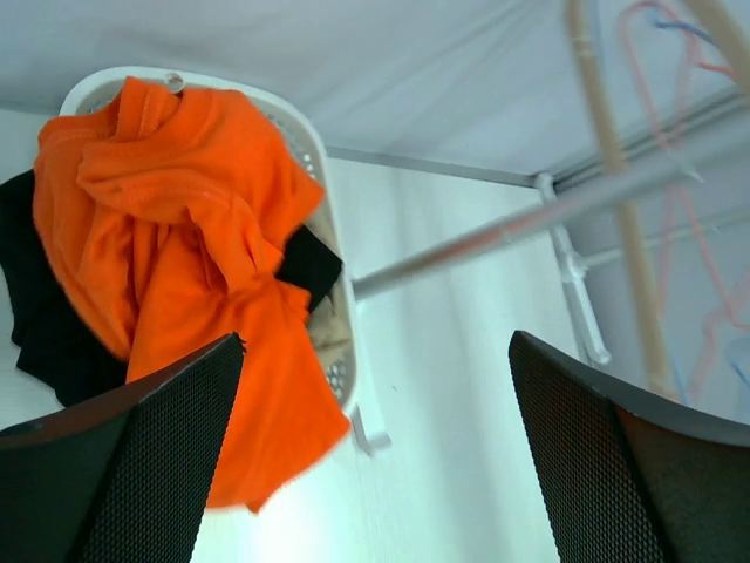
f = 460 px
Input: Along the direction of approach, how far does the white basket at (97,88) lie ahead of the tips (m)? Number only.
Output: 0.288
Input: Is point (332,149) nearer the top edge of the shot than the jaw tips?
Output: yes
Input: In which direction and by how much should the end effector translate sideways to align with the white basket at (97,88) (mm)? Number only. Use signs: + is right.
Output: -233
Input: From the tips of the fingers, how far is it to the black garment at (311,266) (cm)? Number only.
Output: 25.6
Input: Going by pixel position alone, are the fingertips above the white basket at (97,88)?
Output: no
